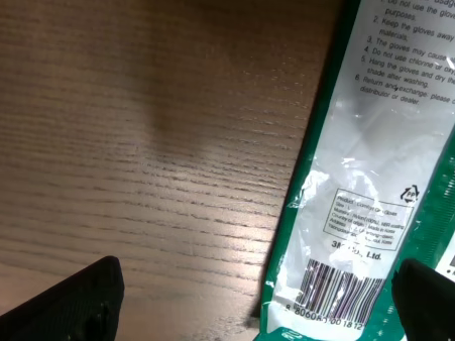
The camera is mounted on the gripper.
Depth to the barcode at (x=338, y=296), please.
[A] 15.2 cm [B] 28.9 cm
A
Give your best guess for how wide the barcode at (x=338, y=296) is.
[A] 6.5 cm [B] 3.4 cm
B
